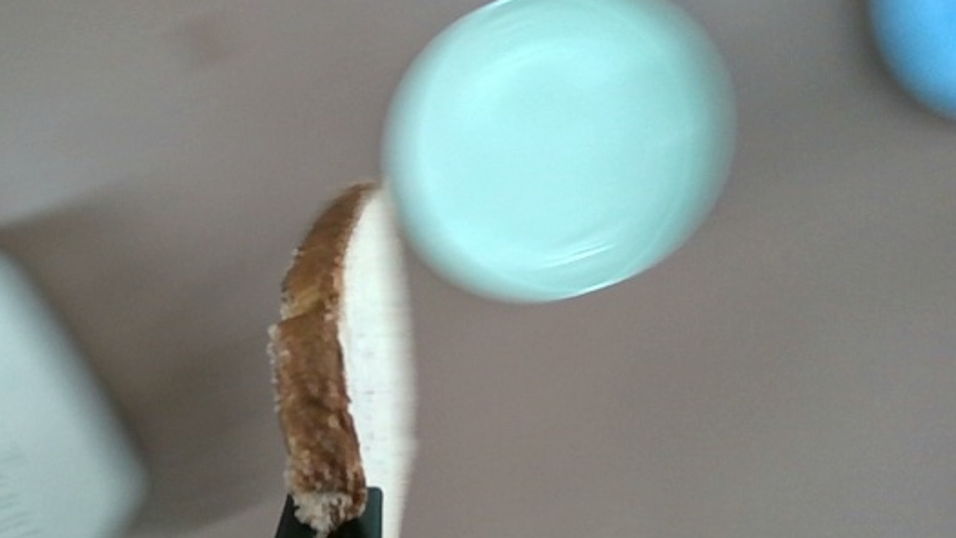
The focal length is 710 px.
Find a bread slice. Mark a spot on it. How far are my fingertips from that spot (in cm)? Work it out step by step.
Where the fingertips would meet: at (335, 528), depth ≈ 16.4 cm
Bread slice: at (340, 340), depth ≈ 14.8 cm
Forward = object depth - fingertip depth = 14.8 - 16.4 = -1.6 cm
Right of the fingertips ≈ 0.2 cm
Down from the fingertips ≈ -4.6 cm
Straight-line distance = √(forward² + right² + down²) = √((-1.6)² + 0.2² + (-4.6)²) = 4.9 cm
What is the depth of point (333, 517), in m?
0.139
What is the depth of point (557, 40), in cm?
44.5
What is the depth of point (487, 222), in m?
0.479
